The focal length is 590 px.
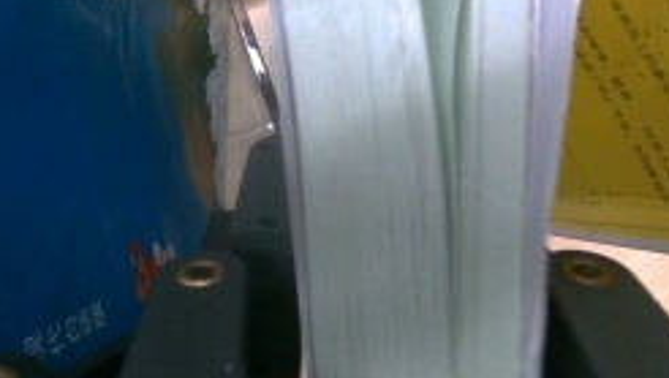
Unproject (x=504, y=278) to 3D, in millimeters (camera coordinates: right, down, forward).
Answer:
(16, 8, 58)

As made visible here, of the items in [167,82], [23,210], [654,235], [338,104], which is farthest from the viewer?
[167,82]

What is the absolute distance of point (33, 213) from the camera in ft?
0.328

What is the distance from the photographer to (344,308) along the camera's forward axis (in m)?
0.058

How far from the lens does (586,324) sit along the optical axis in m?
0.064

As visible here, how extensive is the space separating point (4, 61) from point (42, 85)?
0.014 metres

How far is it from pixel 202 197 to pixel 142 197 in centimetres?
7.5

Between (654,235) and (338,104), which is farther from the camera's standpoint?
(654,235)

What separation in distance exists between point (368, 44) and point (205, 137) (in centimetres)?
20.9

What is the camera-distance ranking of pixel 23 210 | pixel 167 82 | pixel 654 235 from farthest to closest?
1. pixel 167 82
2. pixel 654 235
3. pixel 23 210

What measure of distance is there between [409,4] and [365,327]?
3.1 cm

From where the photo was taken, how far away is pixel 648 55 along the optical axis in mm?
107

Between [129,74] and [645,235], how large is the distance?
5.44 inches

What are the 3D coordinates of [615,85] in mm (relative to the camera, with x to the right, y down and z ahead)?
(56, -21, 120)

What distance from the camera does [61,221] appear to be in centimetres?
11.0

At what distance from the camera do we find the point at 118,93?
14.7 centimetres

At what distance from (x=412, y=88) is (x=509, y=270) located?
2.0cm

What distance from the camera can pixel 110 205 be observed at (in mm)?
136

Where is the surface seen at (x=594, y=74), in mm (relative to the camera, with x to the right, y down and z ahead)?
(54, -24, 123)

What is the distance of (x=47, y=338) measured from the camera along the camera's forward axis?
0.086m

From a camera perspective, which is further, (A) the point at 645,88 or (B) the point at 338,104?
(A) the point at 645,88

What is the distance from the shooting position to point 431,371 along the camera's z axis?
6.0 cm

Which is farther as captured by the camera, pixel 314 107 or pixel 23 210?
pixel 23 210
